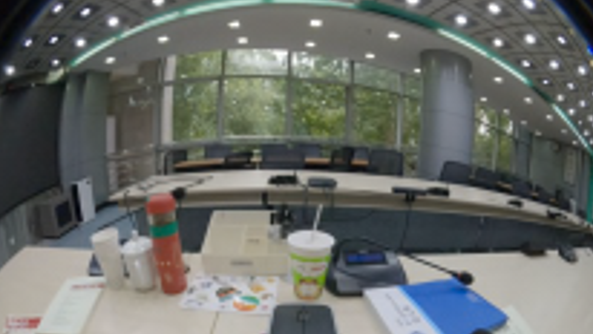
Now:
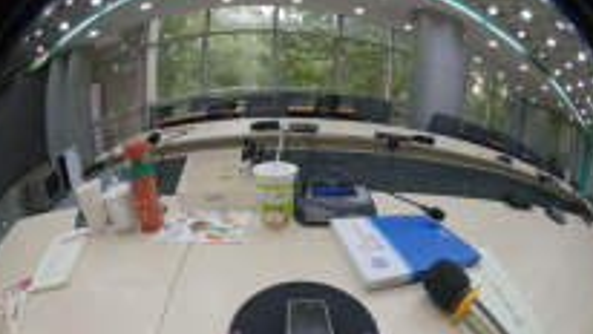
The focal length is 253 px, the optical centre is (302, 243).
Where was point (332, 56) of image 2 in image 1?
[343, 104]
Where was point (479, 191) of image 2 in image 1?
[491, 238]
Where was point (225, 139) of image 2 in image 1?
[244, 192]
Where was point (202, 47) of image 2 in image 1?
[218, 90]
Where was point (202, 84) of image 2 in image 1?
[217, 130]
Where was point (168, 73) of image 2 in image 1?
[183, 114]
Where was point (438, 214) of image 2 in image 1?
[467, 278]
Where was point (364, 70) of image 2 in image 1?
[374, 118]
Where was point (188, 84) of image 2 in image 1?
[202, 128]
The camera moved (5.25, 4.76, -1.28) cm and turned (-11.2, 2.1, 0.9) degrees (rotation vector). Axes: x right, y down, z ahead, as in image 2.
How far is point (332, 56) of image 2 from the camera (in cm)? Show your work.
Same point in image 1: (343, 104)
Lens distortion: too large to triangulate
Depth ≈ 415.8 cm
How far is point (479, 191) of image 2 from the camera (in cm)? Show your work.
Same point in image 1: (491, 238)
Lens distortion: too large to triangulate
Depth ≈ 214.6 cm
